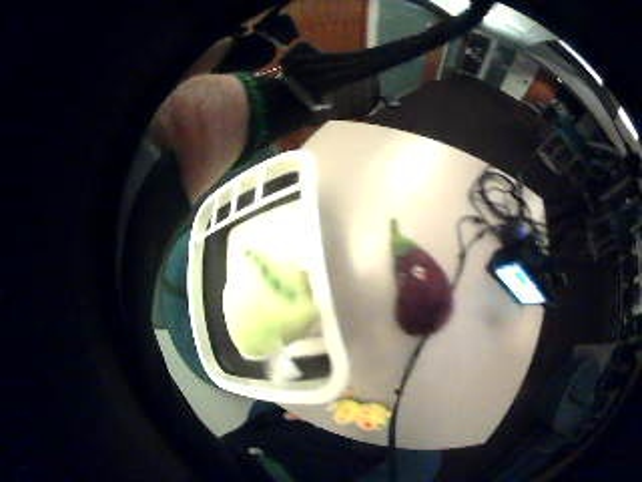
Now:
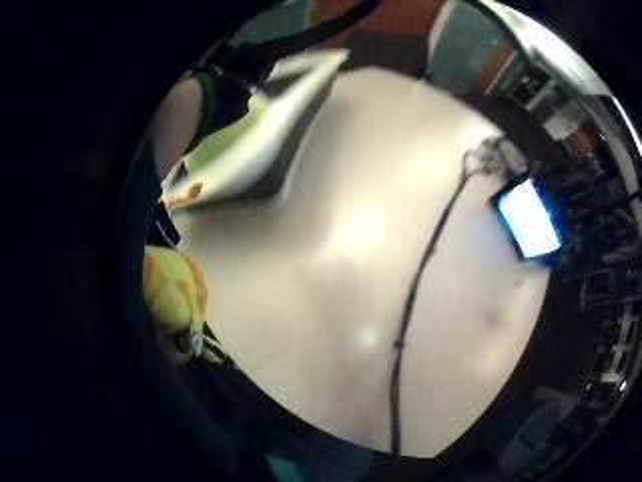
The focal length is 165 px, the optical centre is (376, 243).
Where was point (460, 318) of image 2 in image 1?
[476, 368]
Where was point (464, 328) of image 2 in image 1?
[480, 371]
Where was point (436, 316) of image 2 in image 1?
[460, 373]
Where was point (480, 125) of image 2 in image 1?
[461, 162]
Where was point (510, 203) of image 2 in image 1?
[505, 273]
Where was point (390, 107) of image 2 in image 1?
[373, 191]
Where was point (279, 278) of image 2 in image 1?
[356, 389]
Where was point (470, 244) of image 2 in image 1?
[476, 318]
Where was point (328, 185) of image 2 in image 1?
[360, 320]
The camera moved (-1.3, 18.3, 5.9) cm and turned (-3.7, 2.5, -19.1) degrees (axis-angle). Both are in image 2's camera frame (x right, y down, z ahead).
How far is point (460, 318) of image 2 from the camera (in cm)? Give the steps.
Same point in image 1: (476, 368)
Lens distortion: too large to triangulate
Depth ≈ 18.7 cm
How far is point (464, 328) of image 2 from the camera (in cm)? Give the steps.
Same point in image 1: (480, 371)
Lens distortion: too large to triangulate
Depth ≈ 18.3 cm
